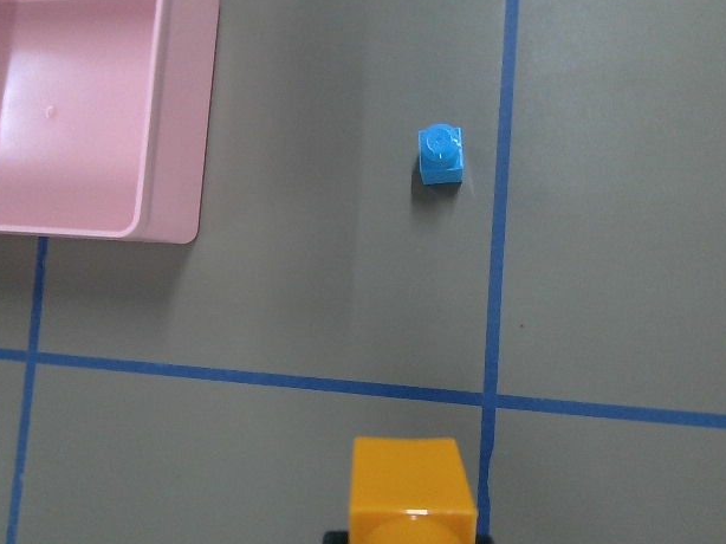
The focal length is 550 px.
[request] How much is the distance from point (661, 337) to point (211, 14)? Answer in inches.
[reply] roughly 17.1 in
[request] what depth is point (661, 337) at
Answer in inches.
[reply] roughly 15.5 in
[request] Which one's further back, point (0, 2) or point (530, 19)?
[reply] point (0, 2)
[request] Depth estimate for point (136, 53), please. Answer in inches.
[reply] roughly 19.1 in
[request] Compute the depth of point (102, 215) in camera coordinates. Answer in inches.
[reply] roughly 18.8 in
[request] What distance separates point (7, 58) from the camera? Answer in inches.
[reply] roughly 20.0 in
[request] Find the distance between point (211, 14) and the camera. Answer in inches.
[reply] roughly 17.8 in
